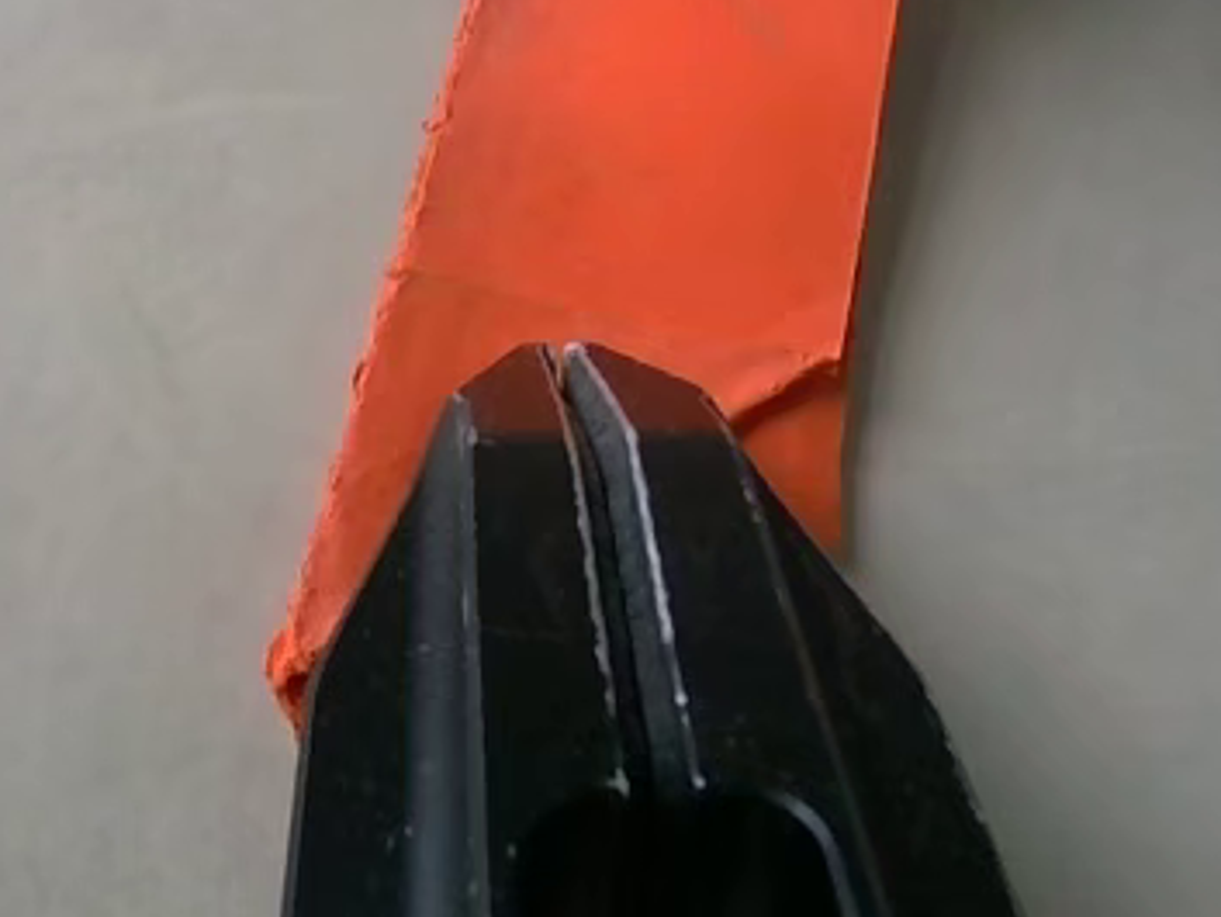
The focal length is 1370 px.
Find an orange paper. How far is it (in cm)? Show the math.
Pixel: (648, 147)
Opposite edges: (442, 101), (864, 224)
Span in the image = √((864 - 442)² + (224 - 101)²) = 440 px
Actual span ≈ 3.8 cm
Depth = focal length × actual span / span in the image = 1370 × 3.8 / 440 = 11.8 cm
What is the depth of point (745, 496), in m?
0.074
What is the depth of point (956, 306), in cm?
11.2
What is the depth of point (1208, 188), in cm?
11.8
